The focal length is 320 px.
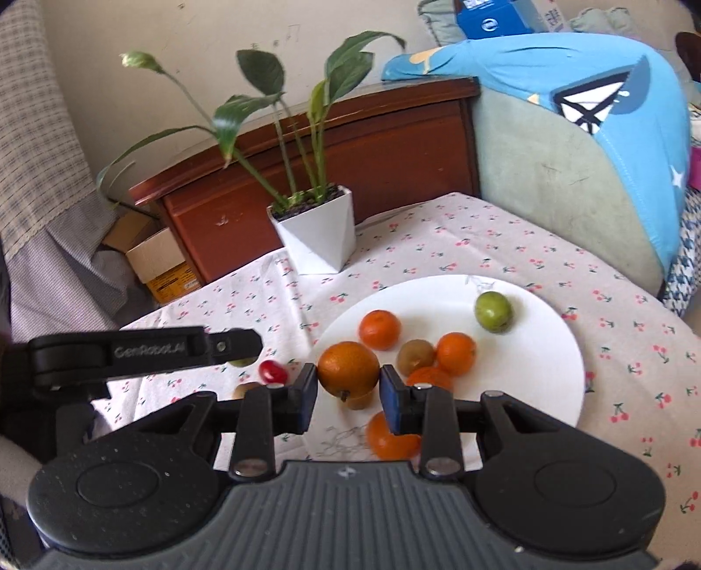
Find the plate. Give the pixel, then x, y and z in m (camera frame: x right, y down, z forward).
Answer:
(539, 351), at (0.138, 0.040, 0.200)

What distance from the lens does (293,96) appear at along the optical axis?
0.673 meters

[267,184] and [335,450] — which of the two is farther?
[267,184]

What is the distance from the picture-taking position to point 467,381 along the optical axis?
209 millimetres

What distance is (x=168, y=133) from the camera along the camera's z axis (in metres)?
0.289

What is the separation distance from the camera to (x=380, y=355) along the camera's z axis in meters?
0.251

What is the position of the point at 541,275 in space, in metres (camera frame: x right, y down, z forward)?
(0.185, -0.019, 0.269)

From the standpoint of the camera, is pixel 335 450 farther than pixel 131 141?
No

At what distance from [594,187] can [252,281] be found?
1.420 ft

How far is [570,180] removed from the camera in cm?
29.5

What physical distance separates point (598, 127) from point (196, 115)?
0.785 metres

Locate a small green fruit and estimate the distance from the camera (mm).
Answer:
(493,310), 220 mm

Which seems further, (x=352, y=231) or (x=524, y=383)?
(x=352, y=231)

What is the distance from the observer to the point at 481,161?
0.453 metres

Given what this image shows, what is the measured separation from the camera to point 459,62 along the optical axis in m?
0.379

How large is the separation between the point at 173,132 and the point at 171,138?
470 millimetres

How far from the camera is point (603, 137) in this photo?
216 mm

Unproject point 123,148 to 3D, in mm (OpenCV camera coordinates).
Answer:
(-556, -368, 619)

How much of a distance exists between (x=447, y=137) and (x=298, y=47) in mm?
480
